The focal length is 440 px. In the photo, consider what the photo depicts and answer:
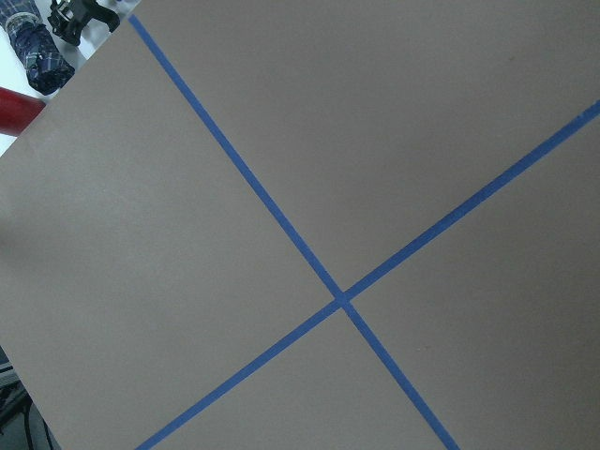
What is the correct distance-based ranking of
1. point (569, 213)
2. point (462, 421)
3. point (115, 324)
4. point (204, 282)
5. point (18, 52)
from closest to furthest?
point (569, 213) < point (462, 421) < point (204, 282) < point (115, 324) < point (18, 52)

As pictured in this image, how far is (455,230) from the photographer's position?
401 mm

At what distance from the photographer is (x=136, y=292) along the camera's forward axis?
49.8 cm

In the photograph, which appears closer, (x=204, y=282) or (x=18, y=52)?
(x=204, y=282)

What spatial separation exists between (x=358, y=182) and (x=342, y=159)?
27 millimetres

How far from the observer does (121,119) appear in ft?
1.641

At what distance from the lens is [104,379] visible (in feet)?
1.679

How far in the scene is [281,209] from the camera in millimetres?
448

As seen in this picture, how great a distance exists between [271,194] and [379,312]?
0.160 meters

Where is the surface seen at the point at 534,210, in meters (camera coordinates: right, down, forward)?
(0.205, -0.015, 0.382)

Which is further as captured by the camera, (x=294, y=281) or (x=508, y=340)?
(x=294, y=281)

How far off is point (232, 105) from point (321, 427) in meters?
0.343

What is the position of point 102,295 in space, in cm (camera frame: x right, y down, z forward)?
(-23.2, 8.0, 51.1)

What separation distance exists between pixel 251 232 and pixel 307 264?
68 mm

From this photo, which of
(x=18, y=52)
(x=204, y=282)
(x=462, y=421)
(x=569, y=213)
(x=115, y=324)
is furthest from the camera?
(x=18, y=52)

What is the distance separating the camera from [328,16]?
431mm

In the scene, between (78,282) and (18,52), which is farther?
(18,52)

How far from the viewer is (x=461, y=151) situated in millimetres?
398

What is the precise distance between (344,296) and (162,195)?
9.05 inches

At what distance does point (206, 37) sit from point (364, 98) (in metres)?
0.187

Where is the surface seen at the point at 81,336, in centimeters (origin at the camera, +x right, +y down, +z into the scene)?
(-26.2, 13.0, 52.0)

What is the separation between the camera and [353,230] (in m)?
0.427

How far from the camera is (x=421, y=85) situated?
1.337 feet
